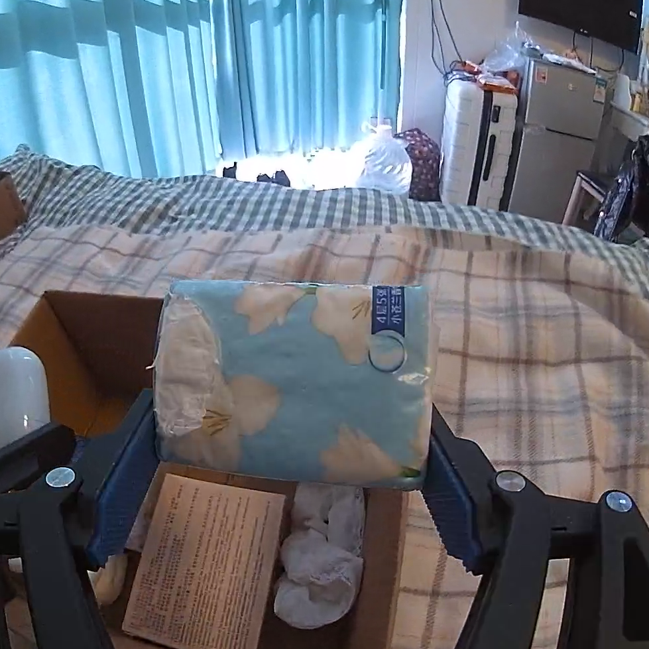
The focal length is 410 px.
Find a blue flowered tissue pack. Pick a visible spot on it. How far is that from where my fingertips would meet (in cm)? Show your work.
Where the fingertips would meet: at (289, 402), depth ≈ 12.9 cm
Blue flowered tissue pack: at (276, 382), depth ≈ 9.7 cm
Ahead = object depth - fingertip depth = 9.7 - 12.9 = -3.2 cm
Right of the fingertips ≈ -0.3 cm
Down from the fingertips ≈ -1.4 cm
Straight-line distance = sqrt(ahead^2 + right^2 + down^2) = sqrt((-3.2)^2 + (-0.3)^2 + (-1.4)^2) = 3.5 cm
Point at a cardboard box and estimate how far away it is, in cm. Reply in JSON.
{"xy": [95, 343], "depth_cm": 25.3}
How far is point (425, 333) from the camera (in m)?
0.094
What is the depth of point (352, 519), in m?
0.197
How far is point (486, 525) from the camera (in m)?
0.063
